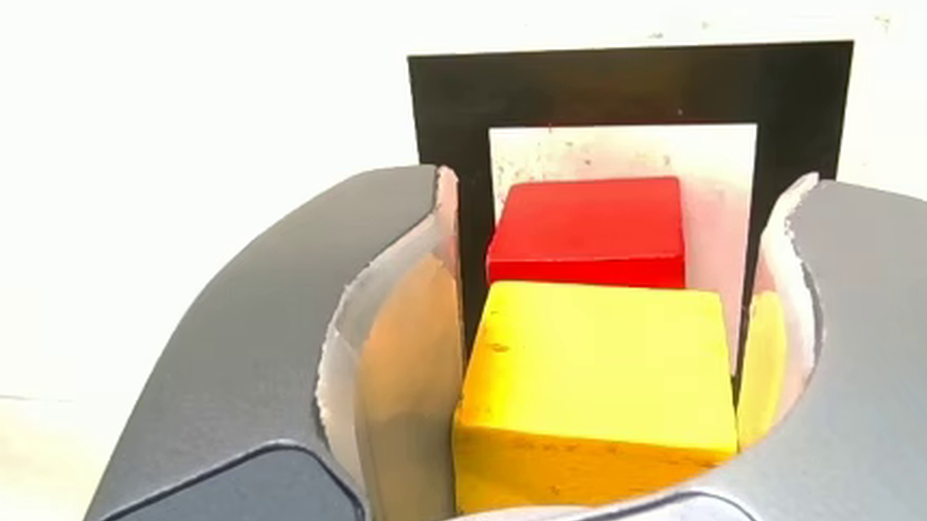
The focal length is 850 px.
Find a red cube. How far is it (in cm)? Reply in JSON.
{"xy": [582, 232], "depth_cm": 18.0}
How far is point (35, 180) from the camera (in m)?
0.24
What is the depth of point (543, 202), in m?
0.20
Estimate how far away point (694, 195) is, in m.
0.20
